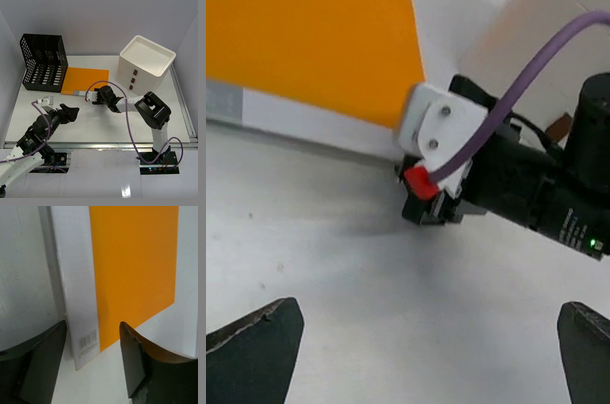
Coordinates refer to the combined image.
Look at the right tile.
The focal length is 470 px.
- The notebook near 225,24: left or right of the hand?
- From what I can see, left.
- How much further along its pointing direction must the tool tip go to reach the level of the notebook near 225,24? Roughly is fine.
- Roughly 11 in.
